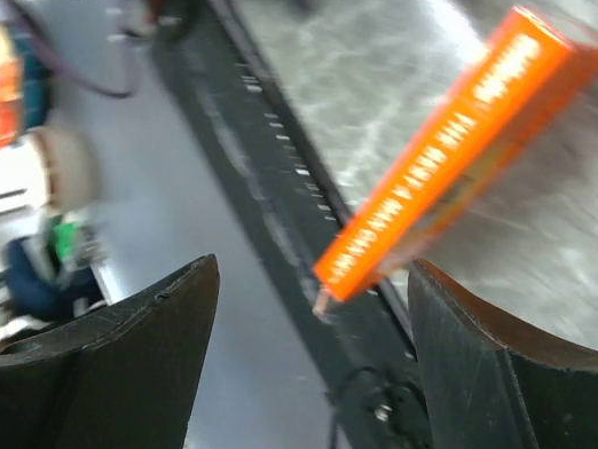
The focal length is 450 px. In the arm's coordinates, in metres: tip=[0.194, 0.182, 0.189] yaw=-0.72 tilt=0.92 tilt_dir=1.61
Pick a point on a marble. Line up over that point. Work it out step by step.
Marble: at (573, 242)
Going straight down, the gripper lands at: (518, 185)
Offset right in the image ≈ 0.035 m
Offset up in the image ≈ -0.029 m
Image right, in the arm's axes = (cos(yaw), sin(yaw)) = (cos(-0.72), sin(-0.72)) = (0.752, -0.659)
Image up, in the arm's axes = (-sin(yaw), cos(yaw)) = (0.659, 0.752)
Move = offset right × image right + offset up × image up = 0.035 × (0.752, -0.659) + (-0.029) × (0.659, 0.752) = (0.007, -0.045) m
Target = tip + move = (0.194, 0.182) + (0.007, -0.045) = (0.201, 0.137) m
Length of the move = √(0.007² + (-0.045)²) = 0.046 m
Lined up to begin with (within 0.02 m)? 0.046 ≥ 0.02, so no
